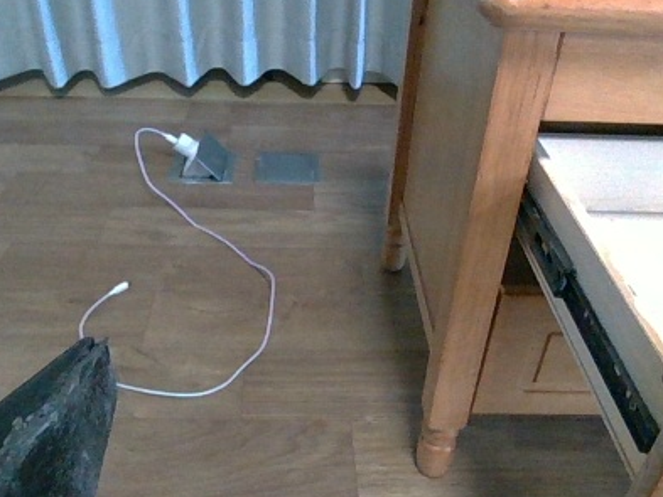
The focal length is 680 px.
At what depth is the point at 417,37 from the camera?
763 millimetres

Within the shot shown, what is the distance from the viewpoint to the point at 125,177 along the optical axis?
48.58 inches

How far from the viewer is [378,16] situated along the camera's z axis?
58.68 inches

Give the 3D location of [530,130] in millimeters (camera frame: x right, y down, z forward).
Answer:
(137, -81, 463)

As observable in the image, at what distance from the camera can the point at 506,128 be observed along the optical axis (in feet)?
1.513

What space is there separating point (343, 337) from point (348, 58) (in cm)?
85.8

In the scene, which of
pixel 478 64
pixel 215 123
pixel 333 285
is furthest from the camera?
pixel 215 123

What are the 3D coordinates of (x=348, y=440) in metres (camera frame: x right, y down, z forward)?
(0.018, 0.214, 0.757)

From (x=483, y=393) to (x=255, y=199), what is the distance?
0.663m

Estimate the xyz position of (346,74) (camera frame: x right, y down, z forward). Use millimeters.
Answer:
(35, -409, 1575)

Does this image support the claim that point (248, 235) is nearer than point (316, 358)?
No

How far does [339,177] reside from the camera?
4.147 feet

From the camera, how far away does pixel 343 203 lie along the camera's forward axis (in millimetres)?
1188

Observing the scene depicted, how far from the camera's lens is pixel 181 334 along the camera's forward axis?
891 mm

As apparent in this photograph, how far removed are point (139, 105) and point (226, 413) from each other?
947 millimetres

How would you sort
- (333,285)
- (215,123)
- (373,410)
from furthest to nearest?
(215,123)
(333,285)
(373,410)

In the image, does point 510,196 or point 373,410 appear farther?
point 373,410

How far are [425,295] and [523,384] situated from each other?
0.141m

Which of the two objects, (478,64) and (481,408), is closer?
(478,64)

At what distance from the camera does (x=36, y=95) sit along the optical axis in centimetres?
153.6

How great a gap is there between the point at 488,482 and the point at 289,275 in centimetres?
42.6

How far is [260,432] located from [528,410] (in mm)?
297

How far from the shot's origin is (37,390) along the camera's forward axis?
8.2 centimetres
